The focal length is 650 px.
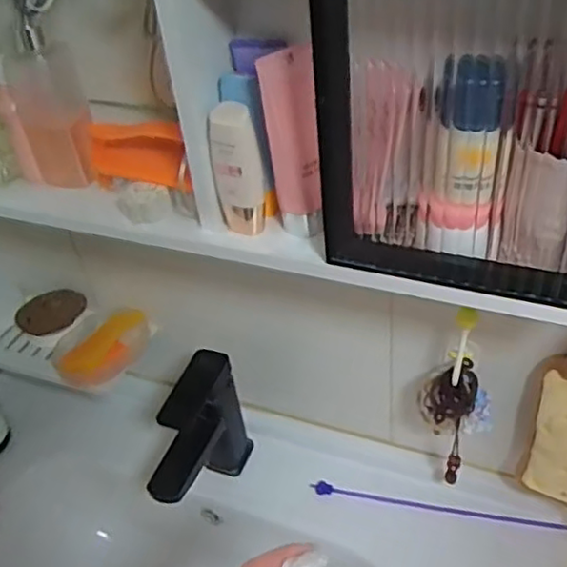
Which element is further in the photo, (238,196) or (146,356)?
(146,356)

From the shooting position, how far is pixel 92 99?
603 millimetres

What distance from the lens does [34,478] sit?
822mm

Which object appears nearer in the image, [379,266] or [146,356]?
[379,266]

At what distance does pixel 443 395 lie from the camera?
649mm

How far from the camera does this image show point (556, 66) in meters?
0.432

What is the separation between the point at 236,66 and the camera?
523mm

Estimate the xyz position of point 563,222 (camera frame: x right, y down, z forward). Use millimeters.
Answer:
(181, -39, 411)

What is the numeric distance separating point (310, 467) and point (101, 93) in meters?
0.487

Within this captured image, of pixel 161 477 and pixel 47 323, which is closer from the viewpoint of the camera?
pixel 161 477

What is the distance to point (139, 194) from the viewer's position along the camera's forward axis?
56.8 cm

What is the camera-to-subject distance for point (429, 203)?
1.462ft

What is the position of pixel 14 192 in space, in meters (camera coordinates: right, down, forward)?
(-0.254, -0.087, 0.631)

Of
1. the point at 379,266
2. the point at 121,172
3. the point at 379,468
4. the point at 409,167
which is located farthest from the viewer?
the point at 379,468

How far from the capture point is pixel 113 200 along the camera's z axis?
0.597 m

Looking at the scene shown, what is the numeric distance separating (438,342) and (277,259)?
244 mm

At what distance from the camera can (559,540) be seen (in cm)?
69.0

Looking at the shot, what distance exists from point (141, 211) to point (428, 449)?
1.473 ft

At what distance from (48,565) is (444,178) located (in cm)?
64.7

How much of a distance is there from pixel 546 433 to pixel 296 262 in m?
0.321

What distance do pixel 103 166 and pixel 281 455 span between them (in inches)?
16.14

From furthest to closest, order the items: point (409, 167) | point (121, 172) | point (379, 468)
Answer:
point (379, 468)
point (121, 172)
point (409, 167)

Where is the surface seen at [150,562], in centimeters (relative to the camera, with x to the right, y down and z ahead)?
(-16.5, 34.8, 83.2)
